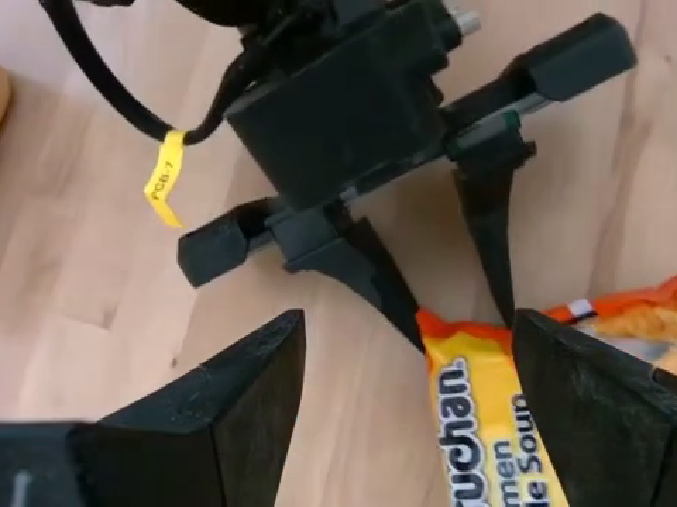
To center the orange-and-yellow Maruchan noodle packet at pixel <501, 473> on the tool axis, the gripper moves 4cm right and 8cm down.
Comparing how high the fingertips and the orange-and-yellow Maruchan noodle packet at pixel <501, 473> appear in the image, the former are higher.
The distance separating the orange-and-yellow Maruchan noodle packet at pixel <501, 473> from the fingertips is 9cm.
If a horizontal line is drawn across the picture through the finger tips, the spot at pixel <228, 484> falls below it.
